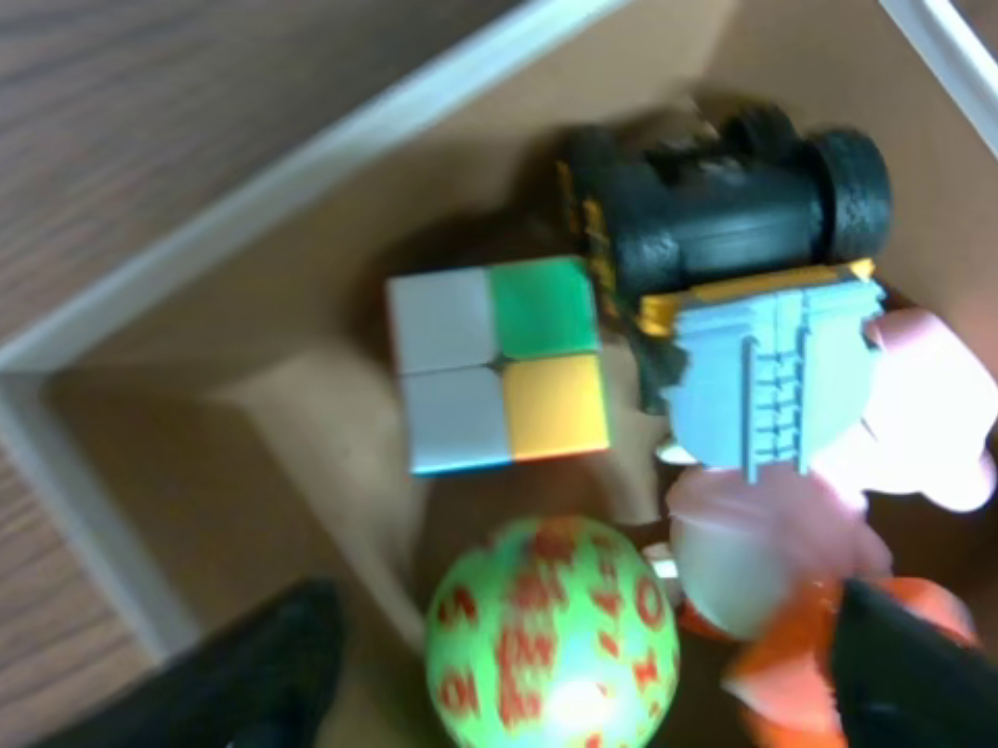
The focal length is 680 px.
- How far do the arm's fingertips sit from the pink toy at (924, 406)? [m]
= 0.110
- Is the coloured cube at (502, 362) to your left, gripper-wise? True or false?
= True
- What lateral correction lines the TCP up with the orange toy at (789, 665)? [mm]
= 50 to the right
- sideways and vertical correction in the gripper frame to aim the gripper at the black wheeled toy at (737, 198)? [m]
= 0.035 to the right, 0.043 up
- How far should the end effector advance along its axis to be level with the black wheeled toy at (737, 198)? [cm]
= 7.5
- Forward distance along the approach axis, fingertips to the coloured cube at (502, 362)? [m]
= 0.078
